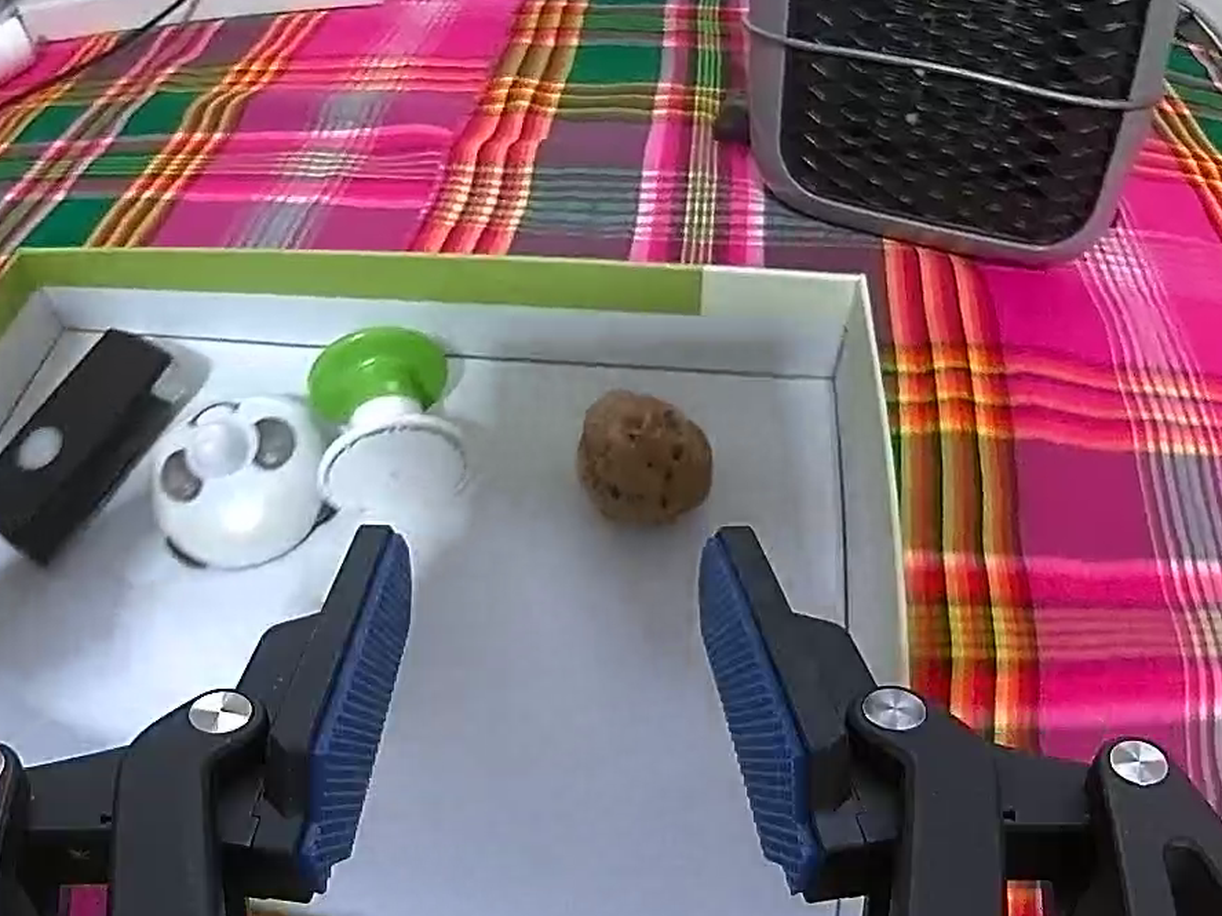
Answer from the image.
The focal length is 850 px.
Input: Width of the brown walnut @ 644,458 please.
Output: 2.9 cm
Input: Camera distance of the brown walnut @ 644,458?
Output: 17.2 cm
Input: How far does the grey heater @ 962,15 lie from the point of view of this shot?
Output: 18.2 cm
